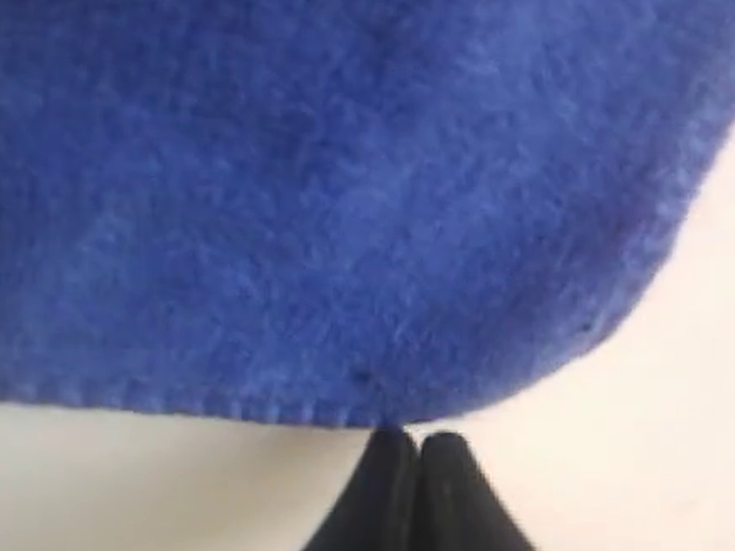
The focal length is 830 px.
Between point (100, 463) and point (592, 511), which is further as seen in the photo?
point (592, 511)

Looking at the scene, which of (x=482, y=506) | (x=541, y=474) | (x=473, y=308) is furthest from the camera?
(x=541, y=474)

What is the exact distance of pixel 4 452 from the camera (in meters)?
0.12

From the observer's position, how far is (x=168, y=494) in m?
0.13

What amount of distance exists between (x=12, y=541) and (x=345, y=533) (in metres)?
0.06

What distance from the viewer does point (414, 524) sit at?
9.3 centimetres

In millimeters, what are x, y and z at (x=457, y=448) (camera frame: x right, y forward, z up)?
(12, 108, -23)

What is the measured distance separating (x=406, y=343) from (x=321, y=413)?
16 millimetres

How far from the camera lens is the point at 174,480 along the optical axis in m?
0.13

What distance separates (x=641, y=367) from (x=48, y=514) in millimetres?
95

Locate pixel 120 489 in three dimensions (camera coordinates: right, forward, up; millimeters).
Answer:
(-36, 124, -31)

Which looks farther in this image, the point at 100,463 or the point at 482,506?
the point at 100,463

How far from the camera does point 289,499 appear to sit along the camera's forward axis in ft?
0.44

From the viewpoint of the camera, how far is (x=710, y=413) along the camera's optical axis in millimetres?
152

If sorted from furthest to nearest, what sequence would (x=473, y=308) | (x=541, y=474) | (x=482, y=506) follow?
(x=541, y=474)
(x=473, y=308)
(x=482, y=506)

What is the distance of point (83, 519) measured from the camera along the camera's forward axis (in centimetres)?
12.6

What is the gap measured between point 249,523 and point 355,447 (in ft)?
0.07

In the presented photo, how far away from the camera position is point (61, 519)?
12.5 cm

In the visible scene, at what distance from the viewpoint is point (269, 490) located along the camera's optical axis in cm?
13.1

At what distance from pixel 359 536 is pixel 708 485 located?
0.11 metres

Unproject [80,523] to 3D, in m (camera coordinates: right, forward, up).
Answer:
(-0.042, 0.126, -0.036)

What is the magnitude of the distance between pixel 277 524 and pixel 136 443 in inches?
1.17
